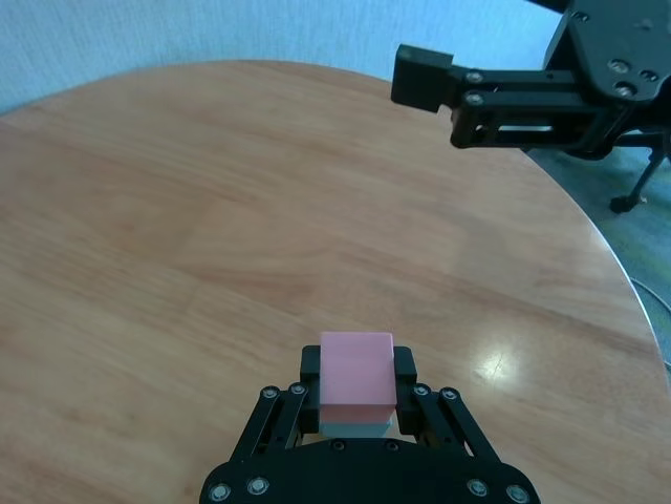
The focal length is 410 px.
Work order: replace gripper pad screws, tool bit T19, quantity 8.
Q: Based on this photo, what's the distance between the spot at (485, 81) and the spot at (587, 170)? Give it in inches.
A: 70.9 inches.
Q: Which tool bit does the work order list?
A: The work order lists tool bit T19.
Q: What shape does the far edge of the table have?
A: Curved and rounded.
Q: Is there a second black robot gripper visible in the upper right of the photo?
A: Yes, there is.
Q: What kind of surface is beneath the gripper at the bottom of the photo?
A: It is a smooth, shiny tabletop with a brown wood grain.
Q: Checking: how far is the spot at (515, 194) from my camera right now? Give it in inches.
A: 14.1 inches.
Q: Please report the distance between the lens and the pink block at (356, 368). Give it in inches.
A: 6.3 inches.
